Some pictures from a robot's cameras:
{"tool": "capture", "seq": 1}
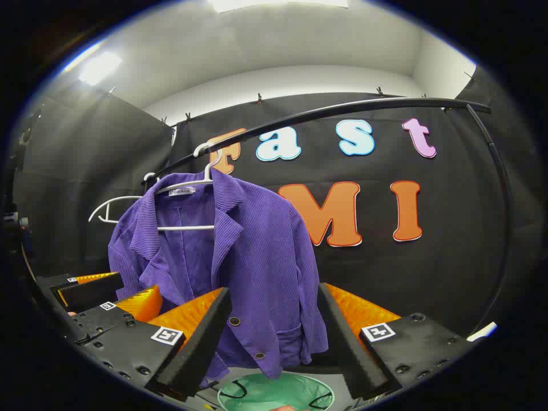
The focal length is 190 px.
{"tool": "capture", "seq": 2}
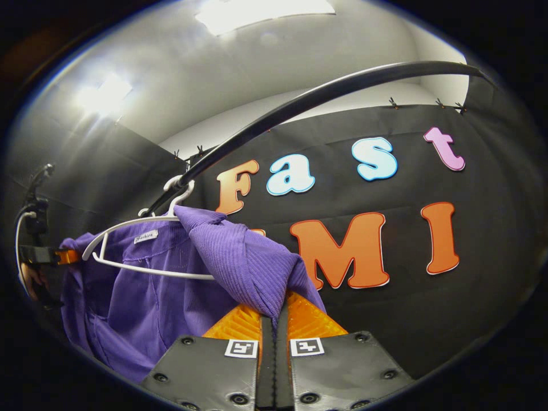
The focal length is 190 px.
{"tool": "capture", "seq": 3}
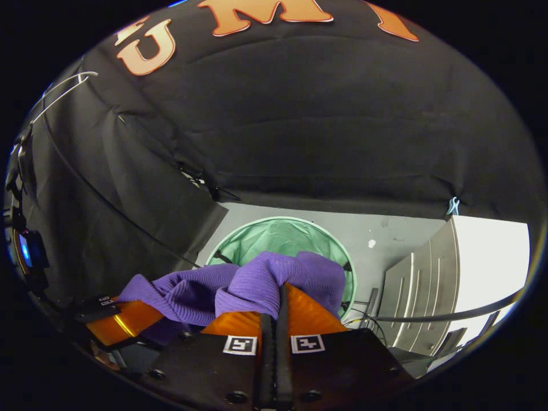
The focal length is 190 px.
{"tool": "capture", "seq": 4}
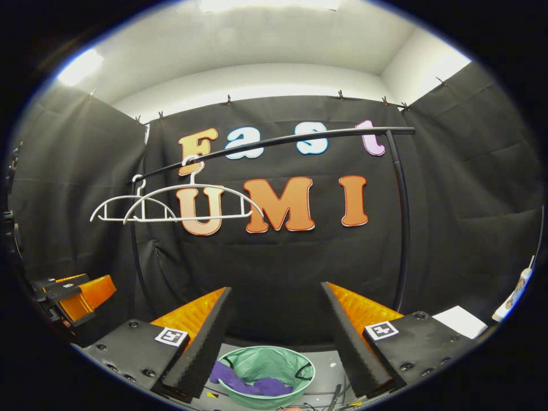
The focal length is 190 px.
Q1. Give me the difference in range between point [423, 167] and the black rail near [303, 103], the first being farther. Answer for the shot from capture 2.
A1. roughly 467 mm

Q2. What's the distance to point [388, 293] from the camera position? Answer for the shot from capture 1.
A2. roughly 700 mm

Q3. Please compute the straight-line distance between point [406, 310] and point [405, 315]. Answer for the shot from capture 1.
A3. roughly 44 mm

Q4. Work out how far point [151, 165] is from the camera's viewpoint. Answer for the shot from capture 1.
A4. roughly 1017 mm

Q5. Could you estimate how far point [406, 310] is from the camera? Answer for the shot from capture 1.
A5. roughly 644 mm

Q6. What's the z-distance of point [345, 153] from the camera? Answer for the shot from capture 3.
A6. roughly 676 mm

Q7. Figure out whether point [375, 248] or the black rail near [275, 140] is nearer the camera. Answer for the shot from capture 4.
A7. the black rail near [275, 140]

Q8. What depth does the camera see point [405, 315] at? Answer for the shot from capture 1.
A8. roughly 638 mm

